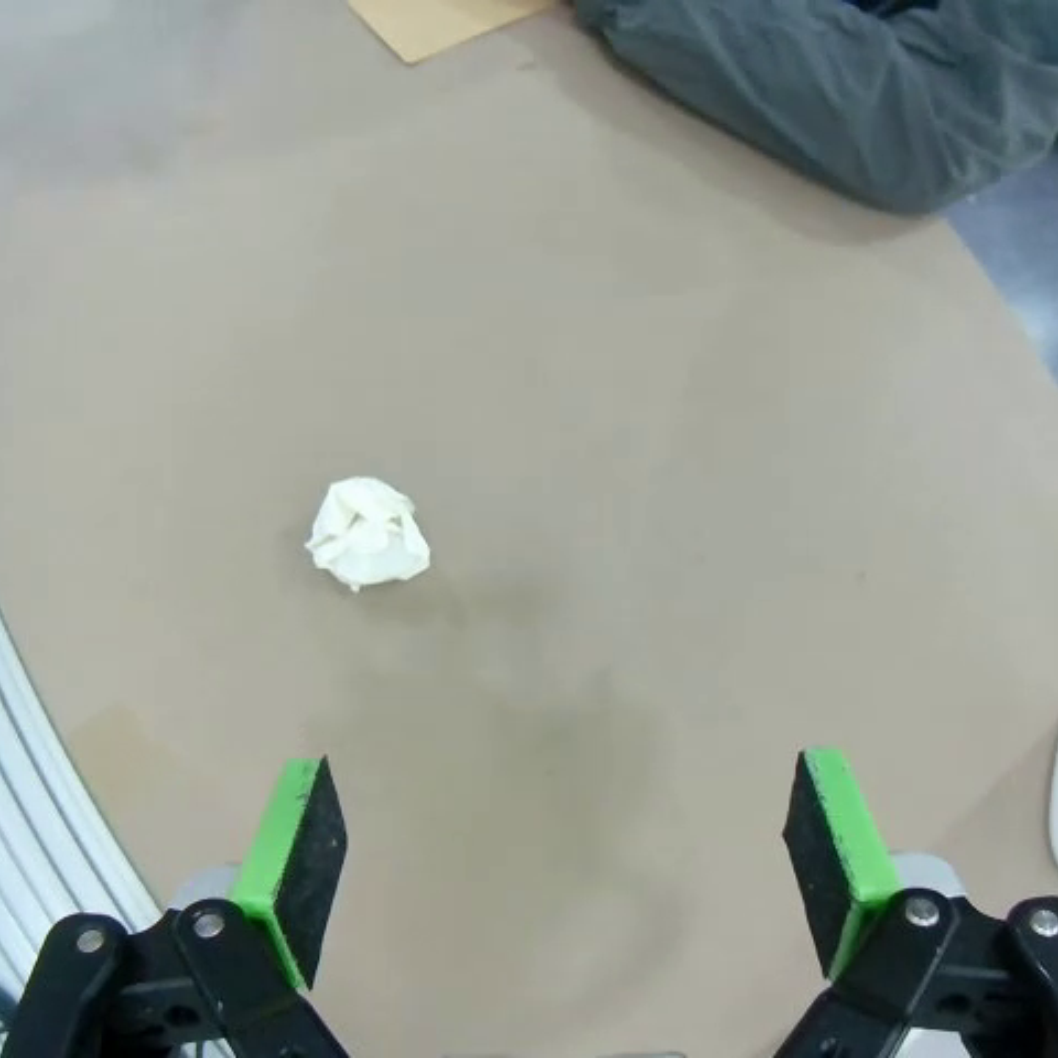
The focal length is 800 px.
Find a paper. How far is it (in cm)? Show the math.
Position in the image: (369, 541)
Edges: (306, 544), (414, 521)
Size in pixels = sqrt((414 - 306)**2 + (544 - 521)**2) = 110 px
Physical size ~ 5.1 cm
Distance = focal length * physical size / size in pixels = 800 * 5.1 / 110 = 37.1 cm
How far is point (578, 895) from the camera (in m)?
0.360
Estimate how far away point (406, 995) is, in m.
0.340
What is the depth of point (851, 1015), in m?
0.076
